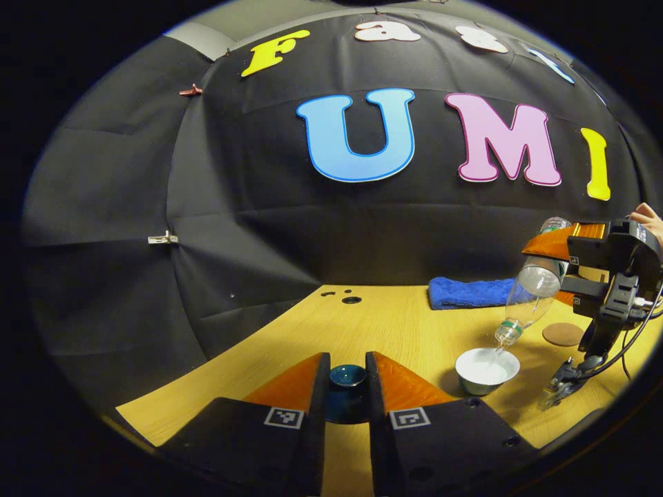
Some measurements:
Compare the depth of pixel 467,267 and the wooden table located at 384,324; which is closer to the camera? the wooden table located at 384,324
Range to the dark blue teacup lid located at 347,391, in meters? 0.103 meters
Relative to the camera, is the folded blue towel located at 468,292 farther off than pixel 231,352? yes
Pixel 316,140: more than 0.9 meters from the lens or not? no
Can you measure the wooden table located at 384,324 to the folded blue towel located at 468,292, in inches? 10.2 inches
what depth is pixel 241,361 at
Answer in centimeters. 29.2 centimeters
